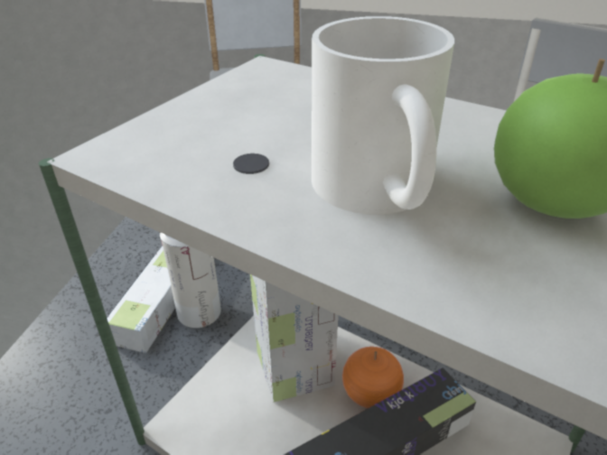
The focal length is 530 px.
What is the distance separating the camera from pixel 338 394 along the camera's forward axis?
1.771 feet

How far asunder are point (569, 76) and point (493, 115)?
0.382ft

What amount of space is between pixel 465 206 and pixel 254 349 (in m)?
0.364

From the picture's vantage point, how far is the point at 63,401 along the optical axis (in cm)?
55.0

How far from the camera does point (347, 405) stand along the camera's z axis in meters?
0.529

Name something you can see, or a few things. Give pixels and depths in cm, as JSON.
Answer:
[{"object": "mug", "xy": [372, 112], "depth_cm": 24.4}, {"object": "coin", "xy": [251, 163], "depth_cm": 31.6}, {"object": "can", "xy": [191, 283], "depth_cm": 58.3}]

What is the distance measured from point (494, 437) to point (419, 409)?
8.4 cm

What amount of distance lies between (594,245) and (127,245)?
63.7 cm

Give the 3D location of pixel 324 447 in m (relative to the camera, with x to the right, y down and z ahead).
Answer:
(0.018, 0.188, 0.452)

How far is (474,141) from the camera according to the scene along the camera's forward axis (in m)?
0.341

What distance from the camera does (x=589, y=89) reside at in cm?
24.0

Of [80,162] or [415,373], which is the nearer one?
[80,162]

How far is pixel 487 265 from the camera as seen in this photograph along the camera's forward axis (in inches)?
9.67

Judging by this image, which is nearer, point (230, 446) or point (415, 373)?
point (230, 446)

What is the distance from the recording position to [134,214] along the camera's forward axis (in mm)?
298

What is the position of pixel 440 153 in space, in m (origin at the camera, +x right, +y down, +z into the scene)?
(0.084, -0.045, 0.328)

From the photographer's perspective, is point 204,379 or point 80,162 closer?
point 80,162

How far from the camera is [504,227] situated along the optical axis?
0.269 metres
